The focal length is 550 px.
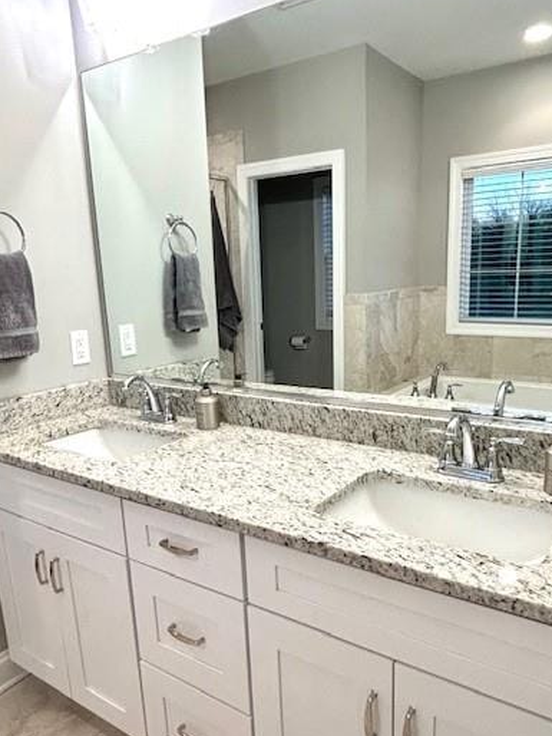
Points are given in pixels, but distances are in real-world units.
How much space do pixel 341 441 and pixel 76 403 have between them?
102cm

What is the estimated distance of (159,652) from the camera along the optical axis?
1.36 m

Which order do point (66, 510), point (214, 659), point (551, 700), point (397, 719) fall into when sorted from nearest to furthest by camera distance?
point (551, 700) < point (397, 719) < point (214, 659) < point (66, 510)

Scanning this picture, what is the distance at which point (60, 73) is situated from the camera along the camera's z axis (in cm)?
192

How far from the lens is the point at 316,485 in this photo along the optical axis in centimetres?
125

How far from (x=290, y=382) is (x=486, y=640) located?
100 cm

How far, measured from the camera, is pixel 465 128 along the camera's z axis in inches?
54.1

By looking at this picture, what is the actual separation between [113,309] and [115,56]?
0.83 meters

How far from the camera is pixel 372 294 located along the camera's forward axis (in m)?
1.55

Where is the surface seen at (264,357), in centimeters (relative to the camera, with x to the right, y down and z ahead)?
(-4, -3, 179)

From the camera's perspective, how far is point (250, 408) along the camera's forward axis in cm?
176

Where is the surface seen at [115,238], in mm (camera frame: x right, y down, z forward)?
(-585, -468, 2065)

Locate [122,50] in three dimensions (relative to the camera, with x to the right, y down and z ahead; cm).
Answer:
(-49, -102, 186)

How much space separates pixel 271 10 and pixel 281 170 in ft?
1.29

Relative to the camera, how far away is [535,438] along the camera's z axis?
4.16 ft

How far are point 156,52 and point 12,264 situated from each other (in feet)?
2.68

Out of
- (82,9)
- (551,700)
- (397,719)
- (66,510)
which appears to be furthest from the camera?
(82,9)

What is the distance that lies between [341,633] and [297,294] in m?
0.98

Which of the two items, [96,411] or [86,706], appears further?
[96,411]

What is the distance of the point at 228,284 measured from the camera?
1.83m

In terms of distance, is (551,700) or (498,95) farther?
(498,95)

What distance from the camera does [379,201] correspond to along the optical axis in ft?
4.97
